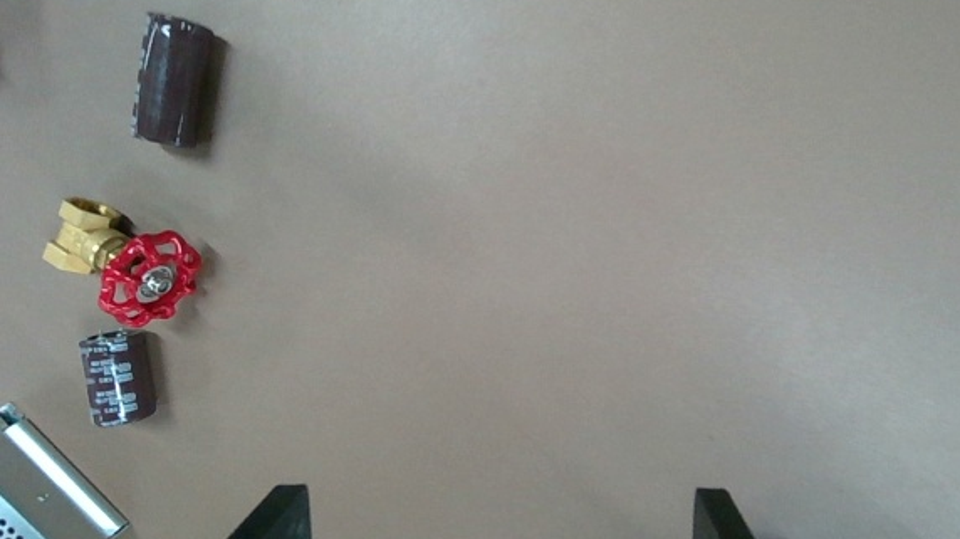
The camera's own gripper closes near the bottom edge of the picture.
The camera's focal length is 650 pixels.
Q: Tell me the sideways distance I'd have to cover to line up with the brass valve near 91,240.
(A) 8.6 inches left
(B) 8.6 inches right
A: A
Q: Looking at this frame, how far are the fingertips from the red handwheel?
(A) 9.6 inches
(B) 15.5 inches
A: A
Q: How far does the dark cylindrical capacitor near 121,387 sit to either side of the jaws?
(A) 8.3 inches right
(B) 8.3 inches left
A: B
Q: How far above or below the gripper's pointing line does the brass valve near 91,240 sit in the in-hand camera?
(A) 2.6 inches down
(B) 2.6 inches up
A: B
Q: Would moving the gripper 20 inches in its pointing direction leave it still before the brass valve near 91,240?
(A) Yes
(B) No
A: B
